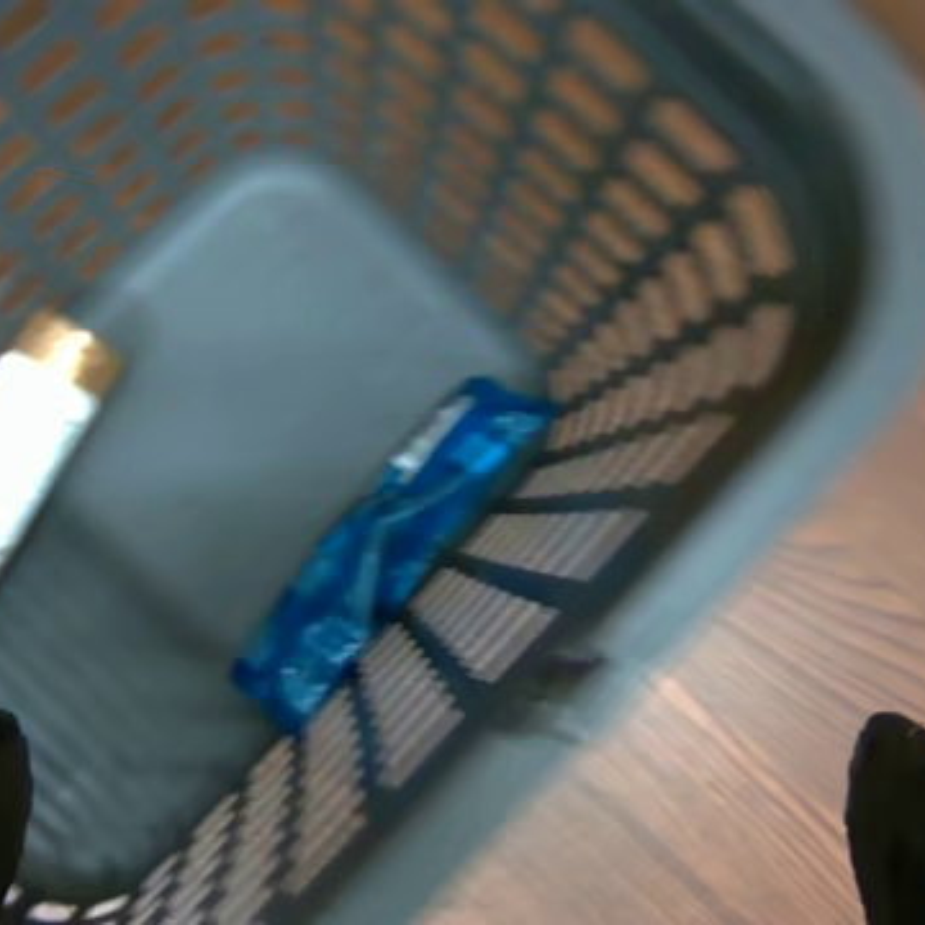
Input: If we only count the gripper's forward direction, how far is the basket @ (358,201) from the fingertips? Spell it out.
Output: thirty-nine centimetres
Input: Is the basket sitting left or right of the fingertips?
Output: left
